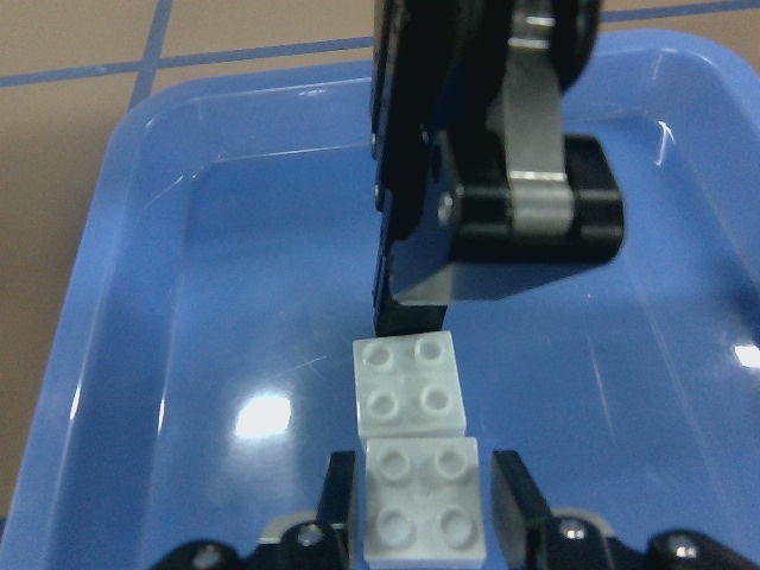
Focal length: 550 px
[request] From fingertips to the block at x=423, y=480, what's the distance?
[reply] About 0.011m.
